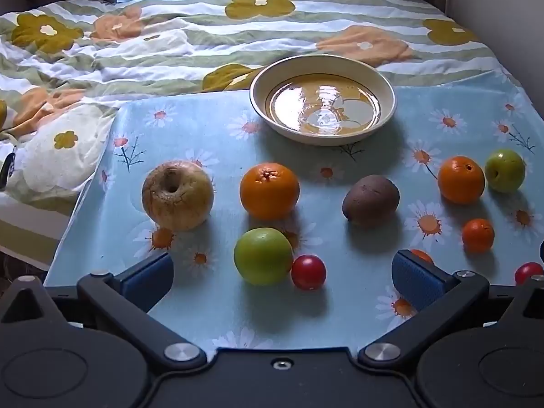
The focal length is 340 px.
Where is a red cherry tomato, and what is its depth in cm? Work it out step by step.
Pixel: (309, 269)
Opposite edges: (308, 254), (308, 290)
Size in the image = 290 - 254 = 36 px
True size ≈ 3.2 cm
Depth = focal length * true size / size in the image = 340 * 3.2 / 36 = 30.2 cm
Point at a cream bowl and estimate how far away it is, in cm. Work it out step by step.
Pixel: (281, 74)
Opposite edges: (250, 99), (395, 99)
Size in the image = 395 - 250 = 145 px
True size ≈ 19.7 cm
Depth = focal length * true size / size in the image = 340 * 19.7 / 145 = 46.2 cm
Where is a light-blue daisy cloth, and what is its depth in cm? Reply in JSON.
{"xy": [470, 117], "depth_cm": 45.9}
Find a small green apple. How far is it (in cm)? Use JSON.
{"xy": [504, 166], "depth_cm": 33.6}
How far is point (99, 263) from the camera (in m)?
0.317
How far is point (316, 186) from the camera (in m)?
0.381
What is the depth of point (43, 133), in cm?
72.8
